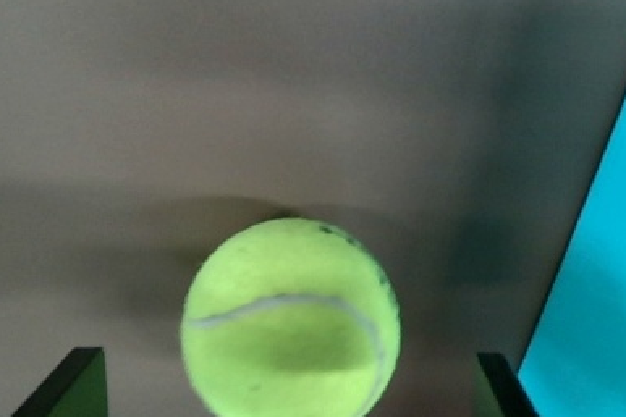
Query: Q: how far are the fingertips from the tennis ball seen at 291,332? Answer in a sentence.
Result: Measured from the fingertips, the tennis ball seen at 291,332 is 1.0 centimetres away.
